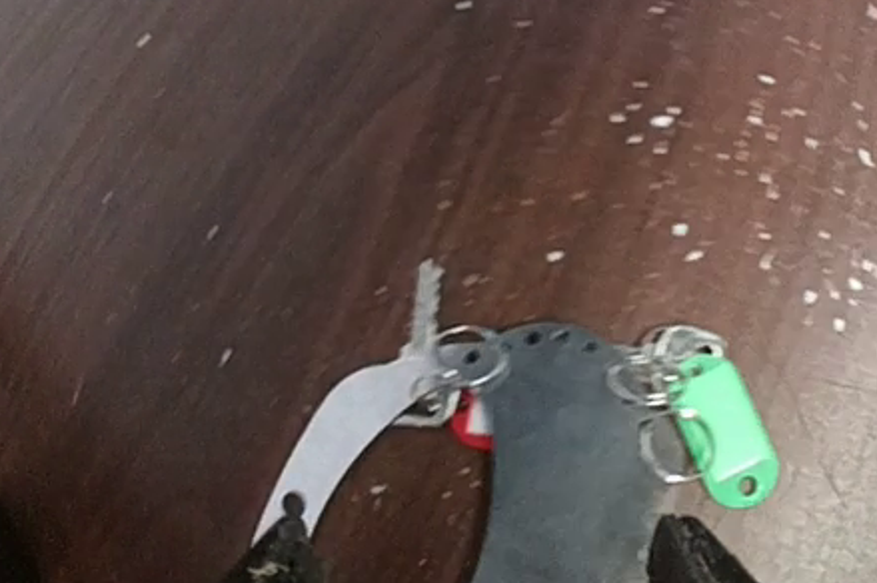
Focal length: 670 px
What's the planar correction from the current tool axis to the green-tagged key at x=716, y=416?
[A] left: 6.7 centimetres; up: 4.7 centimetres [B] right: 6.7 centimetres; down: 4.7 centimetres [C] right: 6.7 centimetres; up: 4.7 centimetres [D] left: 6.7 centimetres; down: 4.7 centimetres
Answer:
[B] right: 6.7 centimetres; down: 4.7 centimetres
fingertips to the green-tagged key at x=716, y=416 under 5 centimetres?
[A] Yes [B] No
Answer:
[B] No
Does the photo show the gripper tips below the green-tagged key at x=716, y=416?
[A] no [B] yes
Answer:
[B] yes
